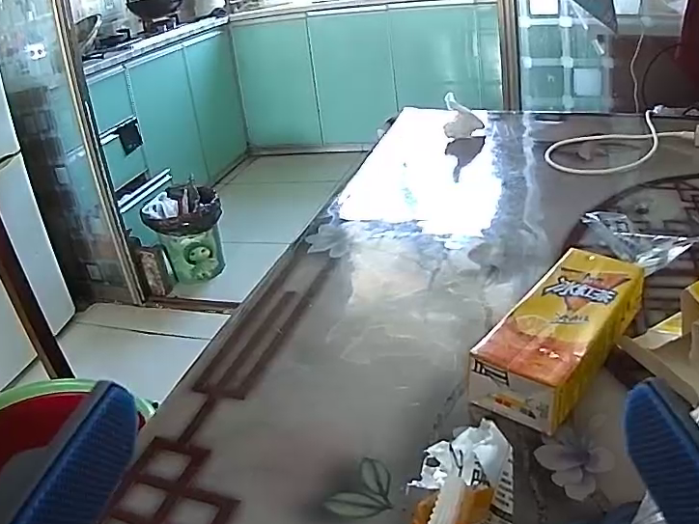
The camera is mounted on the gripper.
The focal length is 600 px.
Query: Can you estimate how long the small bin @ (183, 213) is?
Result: Maybe 1.1 ft.
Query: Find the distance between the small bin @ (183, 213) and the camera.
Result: The camera is 6.2 ft from the small bin @ (183, 213).
